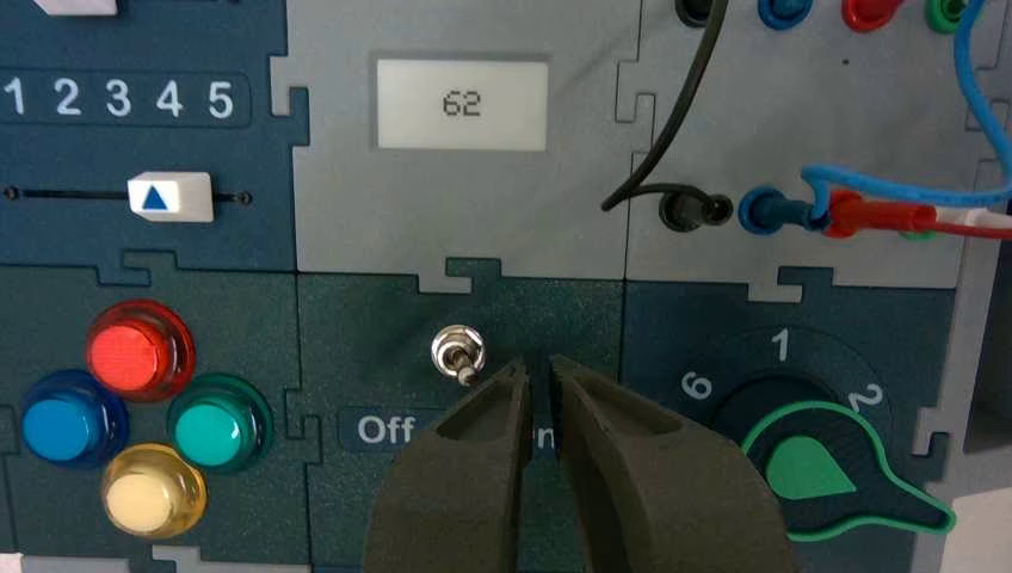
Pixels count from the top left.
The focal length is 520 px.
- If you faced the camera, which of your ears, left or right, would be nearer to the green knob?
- Left.
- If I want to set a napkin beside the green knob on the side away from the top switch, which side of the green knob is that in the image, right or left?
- Right.
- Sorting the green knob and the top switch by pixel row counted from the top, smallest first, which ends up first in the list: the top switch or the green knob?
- The top switch.
